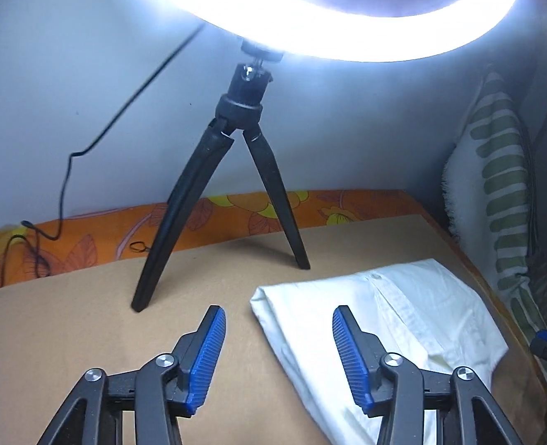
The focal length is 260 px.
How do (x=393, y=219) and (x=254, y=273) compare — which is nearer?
(x=254, y=273)

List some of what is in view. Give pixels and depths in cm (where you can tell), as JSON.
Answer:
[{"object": "tan board", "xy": [77, 343], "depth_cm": 14.4}, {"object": "ring light", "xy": [326, 20]}, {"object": "orange floral sheet", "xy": [243, 215], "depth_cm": 31.8}, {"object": "white folded garment", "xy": [388, 335]}, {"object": "black tripod", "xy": [196, 172], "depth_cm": 17.3}]

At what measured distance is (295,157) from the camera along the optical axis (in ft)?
1.15

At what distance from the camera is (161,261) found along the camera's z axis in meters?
0.18

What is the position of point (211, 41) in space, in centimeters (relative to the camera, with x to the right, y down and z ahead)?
(-5.9, -17.3, 19.3)

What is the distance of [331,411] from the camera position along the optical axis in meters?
0.14

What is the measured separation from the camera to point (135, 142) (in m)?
0.23

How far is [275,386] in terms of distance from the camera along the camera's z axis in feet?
0.56

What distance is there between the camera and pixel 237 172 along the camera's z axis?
0.33 metres

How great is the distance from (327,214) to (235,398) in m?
0.28

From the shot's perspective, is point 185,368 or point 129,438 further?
point 129,438

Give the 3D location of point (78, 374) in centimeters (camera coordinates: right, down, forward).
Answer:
(-15.2, 11.1, 12.6)

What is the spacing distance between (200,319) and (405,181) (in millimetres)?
492

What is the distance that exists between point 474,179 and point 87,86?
65.9 cm

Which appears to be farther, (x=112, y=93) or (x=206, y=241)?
(x=206, y=241)

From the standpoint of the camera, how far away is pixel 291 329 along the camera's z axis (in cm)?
18.6

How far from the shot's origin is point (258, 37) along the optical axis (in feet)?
0.43

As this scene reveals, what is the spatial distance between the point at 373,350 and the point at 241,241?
0.22 meters
